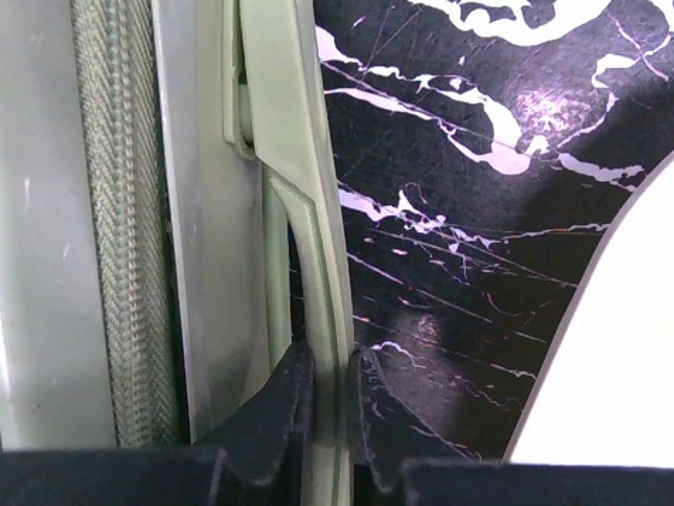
Work out how far point (582, 27) is from point (245, 146). (Unit: centimetres) Just the number.
11.3
Please determine whether point (237, 326) is closer to the camera than point (466, 345). Write 1 for yes and 0 for no.
1
distance from camera to point (281, 291) (centimetres)? Just the number.
16.1
How much is the distance from point (466, 345) to point (111, 163) (centimetres)? Just the number.
14.3
Distance of point (543, 217) relative to point (281, 291) (centimetres)? Just the number.
9.3
Point (582, 27) and point (245, 146): which one is nearer to the camera?
point (245, 146)
Relative to the camera, is point (543, 217) nearer than point (111, 163)? Write 1 for yes and 0 for no.
0
